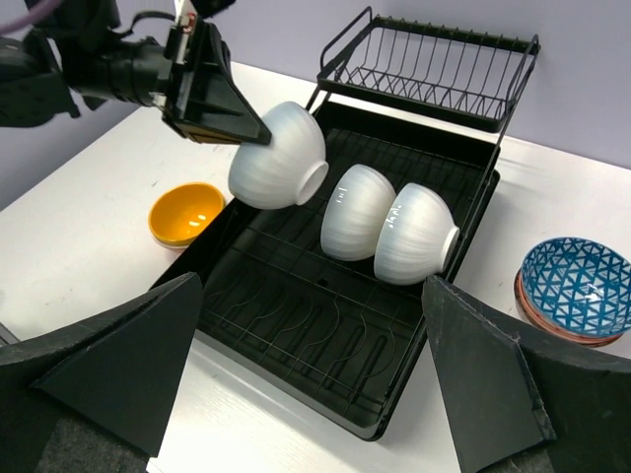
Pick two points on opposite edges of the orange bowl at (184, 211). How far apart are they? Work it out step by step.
Physical size ≈ 11.3 cm
Opposite edges: (156, 239), (210, 185)
Size in the image = √((210 - 156)² + (239 - 185)²) = 76 px
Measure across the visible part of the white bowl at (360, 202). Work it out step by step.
Physical size ≈ 11.1 cm
Opposite edges: (339, 259), (373, 169)
Size in the image = √((373 - 339)² + (259 - 169)²) = 96 px
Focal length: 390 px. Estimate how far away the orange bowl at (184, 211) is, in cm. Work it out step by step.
Distance = focal length × physical size / size in the image = 390 × 11.3 / 76 = 58.0 cm
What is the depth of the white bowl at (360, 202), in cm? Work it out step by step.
Distance = focal length × physical size / size in the image = 390 × 11.1 / 96 = 45.1 cm
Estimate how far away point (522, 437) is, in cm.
7.4
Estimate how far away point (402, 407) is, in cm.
43.5
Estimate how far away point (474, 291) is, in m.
0.510
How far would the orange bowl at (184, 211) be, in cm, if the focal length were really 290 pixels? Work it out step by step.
Distance = focal length × physical size / size in the image = 290 × 11.3 / 76 = 43.1 cm
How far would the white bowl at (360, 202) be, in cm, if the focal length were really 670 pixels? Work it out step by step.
Distance = focal length × physical size / size in the image = 670 × 11.1 / 96 = 77.5 cm
